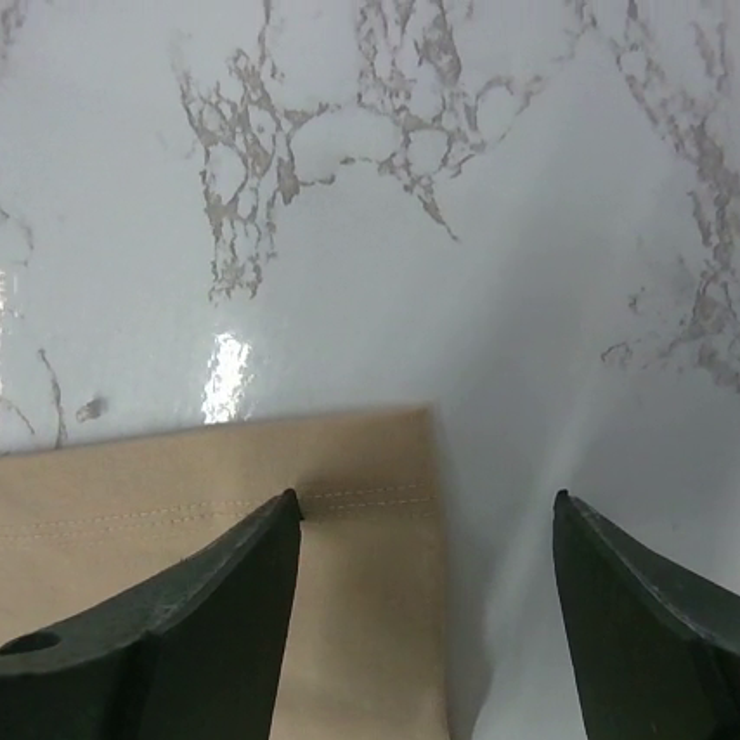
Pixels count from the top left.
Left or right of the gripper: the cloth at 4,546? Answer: left
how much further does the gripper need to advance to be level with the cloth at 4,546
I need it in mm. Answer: approximately 6 mm
